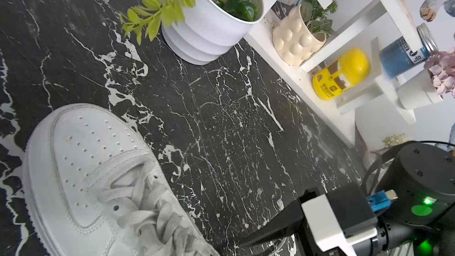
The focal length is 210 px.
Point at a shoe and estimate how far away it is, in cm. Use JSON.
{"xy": [120, 236], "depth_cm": 16.1}
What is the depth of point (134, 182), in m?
0.175
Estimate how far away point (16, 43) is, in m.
0.211
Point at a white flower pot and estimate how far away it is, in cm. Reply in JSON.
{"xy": [297, 44], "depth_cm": 45.2}
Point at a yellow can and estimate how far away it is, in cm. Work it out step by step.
Position in the image: (346, 71)
Edge pixels: (332, 62), (350, 87)
Size in pixels = √((350 - 332)² + (87 - 62)²) = 31 px
Physical size ≈ 6.7 cm
Depth = focal length × physical size / size in pixels = 210 × 6.7 / 31 = 45.4 cm
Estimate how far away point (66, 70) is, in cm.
23.0
